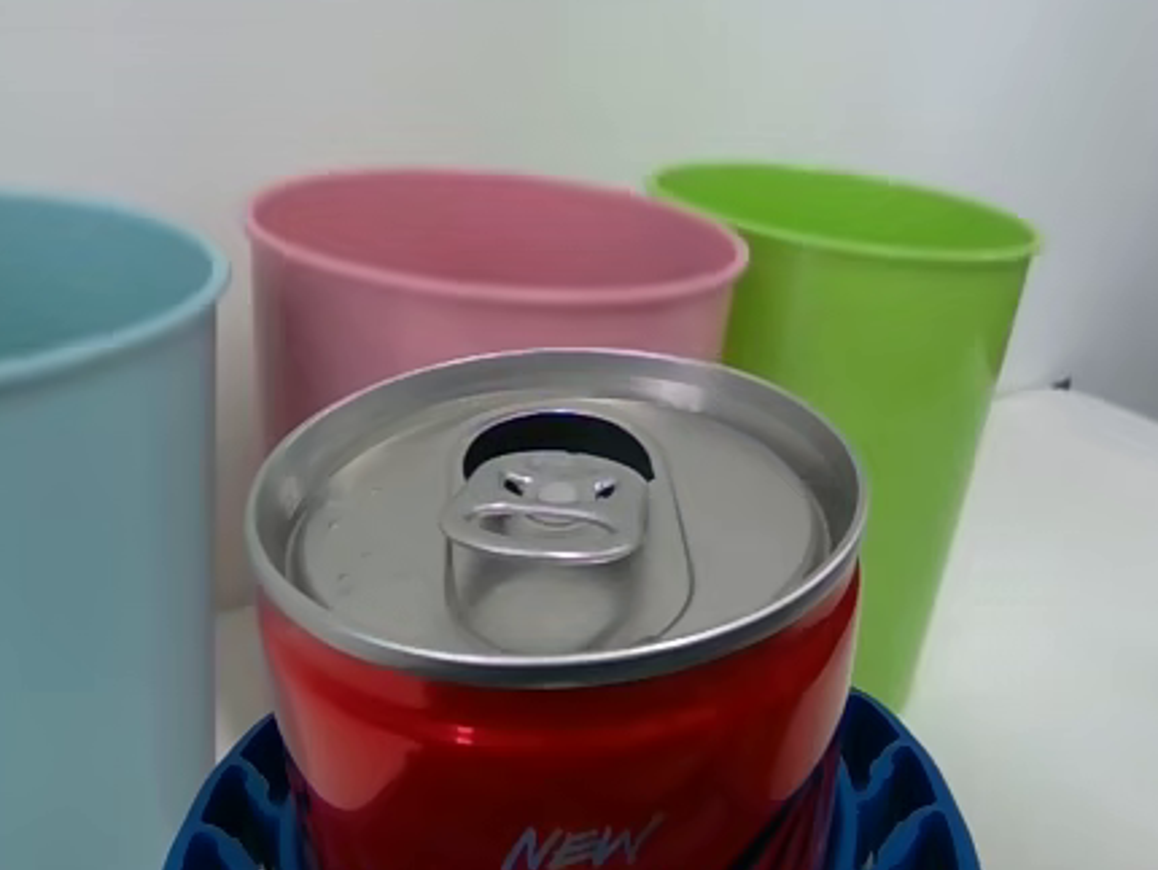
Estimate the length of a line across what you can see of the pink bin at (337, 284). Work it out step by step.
Real size ≈ 15.9 cm
Edge pixels: (256, 317), (718, 224)
Size in pixels = √((718 − 256)² + (317 − 224)²) = 471 px
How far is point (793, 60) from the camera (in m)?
0.588
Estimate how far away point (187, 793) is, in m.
0.289
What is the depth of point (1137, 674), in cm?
51.5
